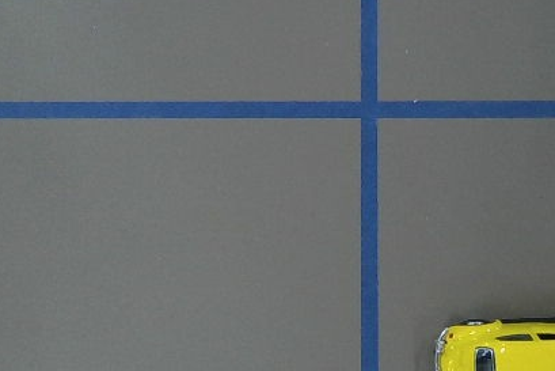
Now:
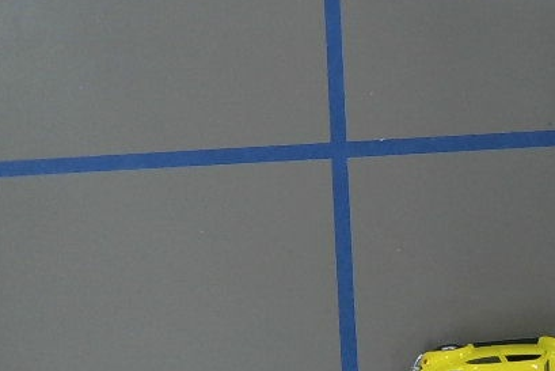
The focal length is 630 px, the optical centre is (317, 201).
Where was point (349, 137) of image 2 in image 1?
[380, 97]
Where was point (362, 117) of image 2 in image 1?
[395, 76]
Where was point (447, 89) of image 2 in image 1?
[487, 50]
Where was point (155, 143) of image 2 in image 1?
[172, 92]
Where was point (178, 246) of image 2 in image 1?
[193, 203]
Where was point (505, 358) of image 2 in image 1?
[537, 335]
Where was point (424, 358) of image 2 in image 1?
[449, 332]
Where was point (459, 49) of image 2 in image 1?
[502, 9]
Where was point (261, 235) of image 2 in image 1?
[282, 196]
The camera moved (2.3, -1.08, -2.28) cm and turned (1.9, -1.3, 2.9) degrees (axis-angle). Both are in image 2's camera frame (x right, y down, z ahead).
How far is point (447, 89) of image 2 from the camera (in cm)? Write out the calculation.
Same point in image 1: (487, 50)
Lens distortion: small
With the camera's turn undone = (487, 50) rotated by (-1.9, 1.3, -2.9) degrees = (494, 62)
Parallax in x = 494 - 447 = 47 px
Pixels from centre = 494 - 317 = 177 px
Depth = (focal length * move right - pixels from centre * move ahead) / parallax = (630 * 2.3 - 177 * (-2.28)) / 47 = (1449 - (-403.56)) / 47 = 1852.56 / 47 = 39.4 cm
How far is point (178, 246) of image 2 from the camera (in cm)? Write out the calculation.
Same point in image 1: (193, 203)
Lens distortion: small
With the camera's turn undone = (193, 203) rotated by (-1.9, 1.3, -2.9) degrees = (208, 230)
Parallax in x = 208 - 178 = 30 px
Pixels from centre = 208 - 317 = -109 px
Depth = (focal length * move right - pixels from centre * move ahead) / parallax = (630 * 2.3 - (-109) * (-2.28)) / 30 = (1449 - 248.52) / 30 = 1200.48 / 30 = 40.0 cm
